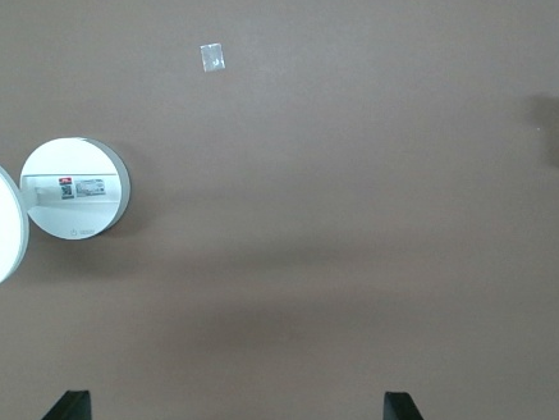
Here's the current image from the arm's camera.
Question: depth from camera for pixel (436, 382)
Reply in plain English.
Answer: About 64.2 centimetres from the camera.

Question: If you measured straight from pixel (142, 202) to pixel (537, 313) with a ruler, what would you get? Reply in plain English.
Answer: About 51.5 centimetres, straight-line.

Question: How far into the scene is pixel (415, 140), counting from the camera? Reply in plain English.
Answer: It's 59.7 centimetres away.

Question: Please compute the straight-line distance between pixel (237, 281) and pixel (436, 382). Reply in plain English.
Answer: I get 29.1 centimetres.

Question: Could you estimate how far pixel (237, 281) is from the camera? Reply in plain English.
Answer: It's about 61.8 centimetres away.

